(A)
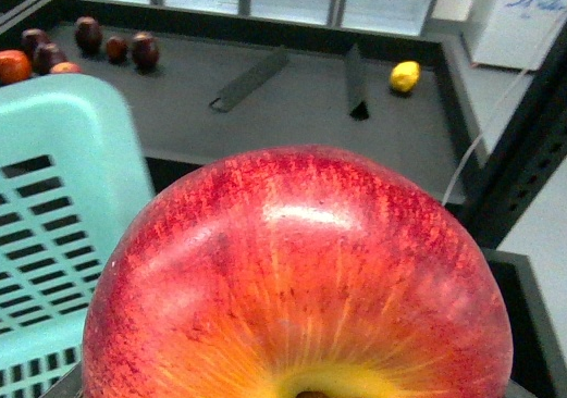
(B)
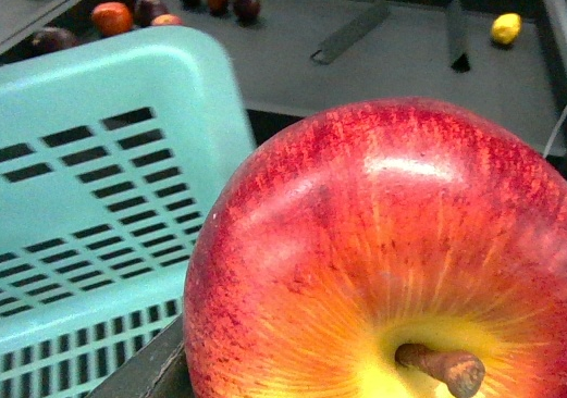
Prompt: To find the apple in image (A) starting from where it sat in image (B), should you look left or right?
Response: left

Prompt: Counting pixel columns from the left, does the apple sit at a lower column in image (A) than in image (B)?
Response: yes

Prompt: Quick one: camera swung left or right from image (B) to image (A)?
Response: right

